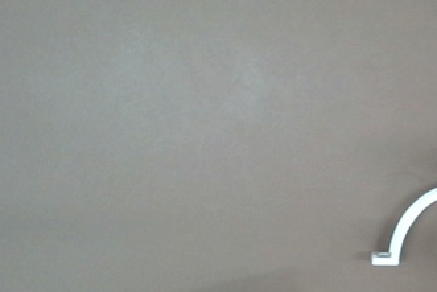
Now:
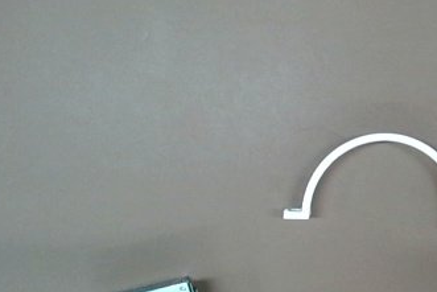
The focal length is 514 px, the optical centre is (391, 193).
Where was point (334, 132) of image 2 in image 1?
[423, 178]
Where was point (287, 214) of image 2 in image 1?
[375, 259]
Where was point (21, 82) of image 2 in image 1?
[110, 124]
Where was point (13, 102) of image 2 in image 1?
[102, 143]
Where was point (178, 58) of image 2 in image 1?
[269, 102]
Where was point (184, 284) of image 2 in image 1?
out of view
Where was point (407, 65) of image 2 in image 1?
out of view
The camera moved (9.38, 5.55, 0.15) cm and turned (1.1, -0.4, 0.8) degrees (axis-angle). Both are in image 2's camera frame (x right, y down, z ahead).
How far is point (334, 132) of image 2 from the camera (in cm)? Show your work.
Same point in image 1: (423, 178)
Lens distortion: small
Without the rotation = (423, 178) rotated by (-1.1, 0.4, -0.8) degrees = (426, 187)
Shift in x = 426 - 334 = 92 px
Pixels from centre = 426 - 391 = 35 px
Depth = (focal length * move right - pixels from centre * move ahead) / shift = (514 * 9.38 - 35 * 0.15) / 92 = (4821.32 - 5.25) / 92 = 4816.07 / 92 = 52.3 cm
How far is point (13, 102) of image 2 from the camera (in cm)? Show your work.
Same point in image 1: (102, 143)
Lens distortion: small
Without the rotation = (102, 143) rotated by (-1.1, 0.4, -0.8) degrees = (107, 157)
Shift in x = 107 - 13 = 94 px
Pixels from centre = 107 - 391 = -284 px
Depth = (focal length * move right - pixels from centre * move ahead) / shift = (514 * 9.38 - (-284) * 0.15) / 94 = (4821.32 - (-42.6)) / 94 = 4863.92 / 94 = 51.7 cm
